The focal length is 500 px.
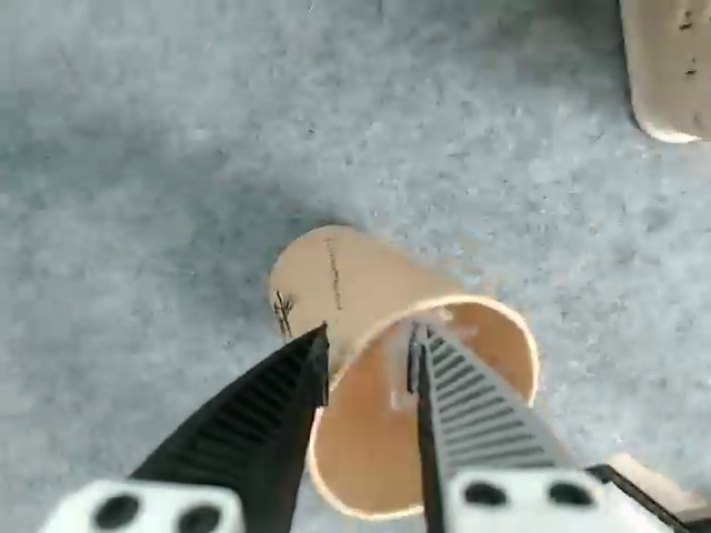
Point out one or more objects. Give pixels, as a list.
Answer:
- fallen brown paper cup (332, 278)

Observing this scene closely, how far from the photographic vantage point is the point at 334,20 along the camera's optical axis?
0.610ft

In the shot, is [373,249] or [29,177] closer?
[373,249]

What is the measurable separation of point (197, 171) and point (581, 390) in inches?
7.90

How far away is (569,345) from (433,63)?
0.138 meters

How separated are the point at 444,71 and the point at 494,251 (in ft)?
0.251

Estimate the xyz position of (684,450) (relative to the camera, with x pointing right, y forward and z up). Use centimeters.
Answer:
(16.2, 24.6, -9.1)

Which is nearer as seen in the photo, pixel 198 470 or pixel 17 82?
pixel 198 470

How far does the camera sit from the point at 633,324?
224 mm

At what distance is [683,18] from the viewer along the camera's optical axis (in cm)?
14.7

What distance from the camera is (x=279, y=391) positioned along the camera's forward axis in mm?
109

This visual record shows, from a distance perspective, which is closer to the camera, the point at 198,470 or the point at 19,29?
the point at 198,470

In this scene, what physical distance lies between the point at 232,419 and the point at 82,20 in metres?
0.174

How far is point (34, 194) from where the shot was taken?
21.8 centimetres

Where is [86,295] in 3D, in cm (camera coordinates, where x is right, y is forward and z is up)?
(-12.5, 23.4, -1.4)

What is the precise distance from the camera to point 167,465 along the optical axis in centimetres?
8.5

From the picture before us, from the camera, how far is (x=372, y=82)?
0.634ft

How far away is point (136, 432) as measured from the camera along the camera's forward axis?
0.262m
